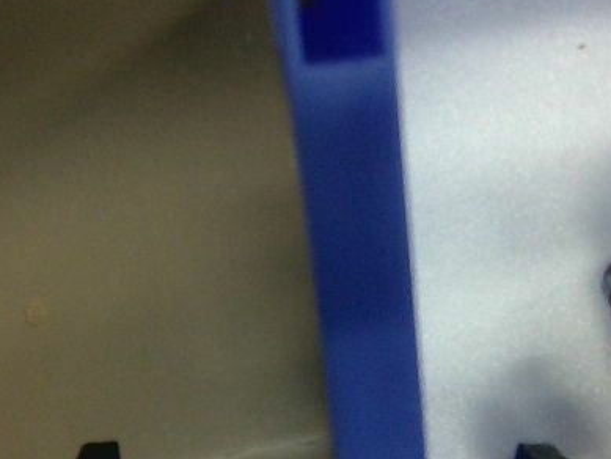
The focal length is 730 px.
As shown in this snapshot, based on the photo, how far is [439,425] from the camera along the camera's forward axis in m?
0.226

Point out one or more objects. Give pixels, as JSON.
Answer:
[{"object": "blue wall", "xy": [351, 252]}]

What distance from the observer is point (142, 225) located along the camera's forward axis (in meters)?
0.214

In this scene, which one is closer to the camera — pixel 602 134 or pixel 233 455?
pixel 602 134

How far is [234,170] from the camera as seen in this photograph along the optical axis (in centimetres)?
20.9

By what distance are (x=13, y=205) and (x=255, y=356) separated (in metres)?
0.088

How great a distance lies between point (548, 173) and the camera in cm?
20.2

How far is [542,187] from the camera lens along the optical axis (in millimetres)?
204

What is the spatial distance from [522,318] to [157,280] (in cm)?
10.8

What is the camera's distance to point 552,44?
19.2cm

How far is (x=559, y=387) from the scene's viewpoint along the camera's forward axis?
22.3 cm

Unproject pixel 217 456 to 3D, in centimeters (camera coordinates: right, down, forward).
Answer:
(-3.0, 7.7, 24.3)

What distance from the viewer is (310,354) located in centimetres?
23.0

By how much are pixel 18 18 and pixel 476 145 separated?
12.9 cm

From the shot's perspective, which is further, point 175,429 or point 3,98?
point 175,429

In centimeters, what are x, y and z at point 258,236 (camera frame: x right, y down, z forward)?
(-1.4, 0.2, 21.7)

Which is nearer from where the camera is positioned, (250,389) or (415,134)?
(415,134)
